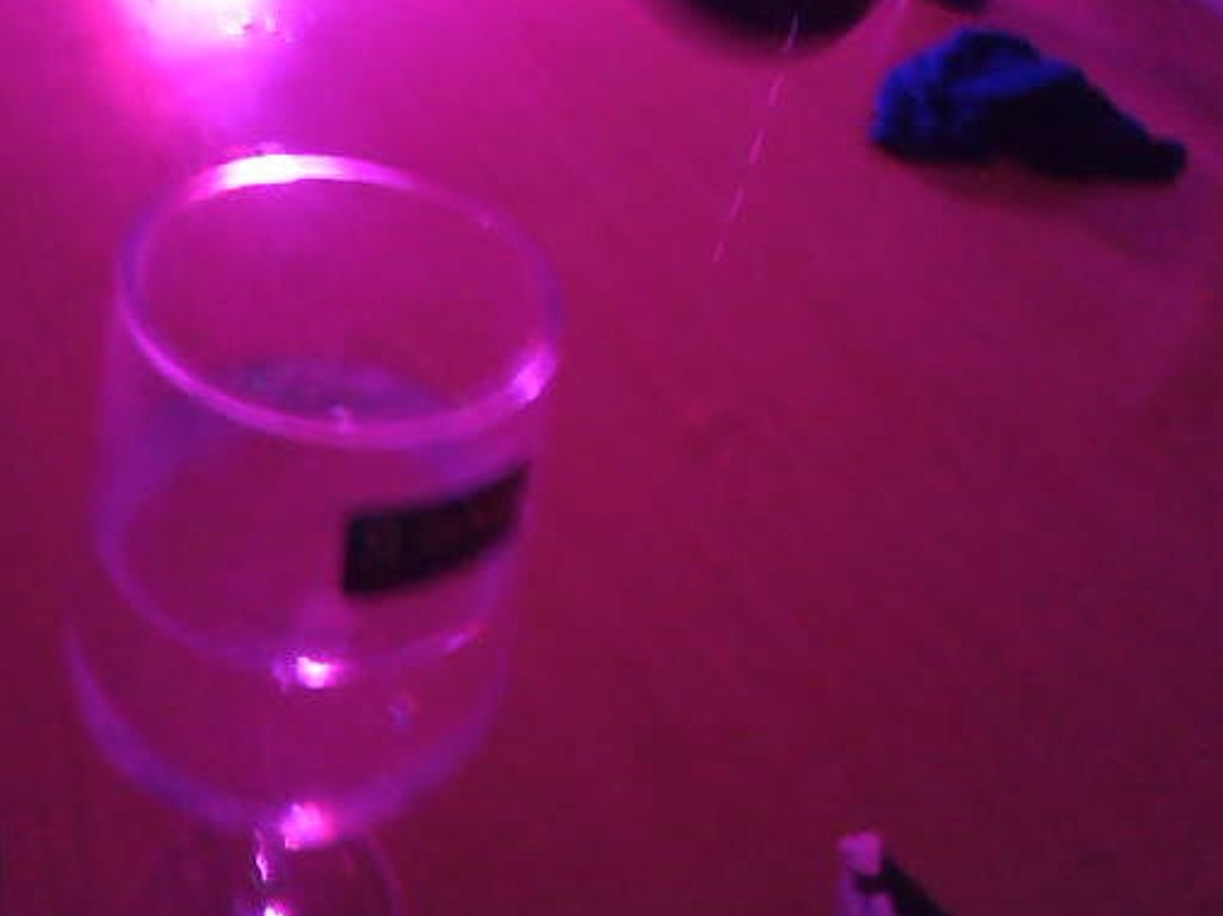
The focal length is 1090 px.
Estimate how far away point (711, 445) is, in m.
0.46
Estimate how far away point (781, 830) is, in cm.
34.0
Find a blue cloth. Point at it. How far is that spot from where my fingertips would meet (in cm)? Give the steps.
Where the fingertips would meet: pixel (410, 858), depth ~ 9.5 cm
Blue cloth: pixel (1018, 105), depth ~ 68.4 cm
Ahead = object depth - fingertip depth = 68.4 - 9.5 = 58.9 cm
Right of the fingertips ~ 31.9 cm
Down from the fingertips ~ -23.2 cm
Straight-line distance = sqrt(ahead**2 + right**2 + down**2) = sqrt(58.9**2 + 31.9**2 + (-23.2)**2) = 70.9 cm
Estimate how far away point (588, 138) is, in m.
0.62
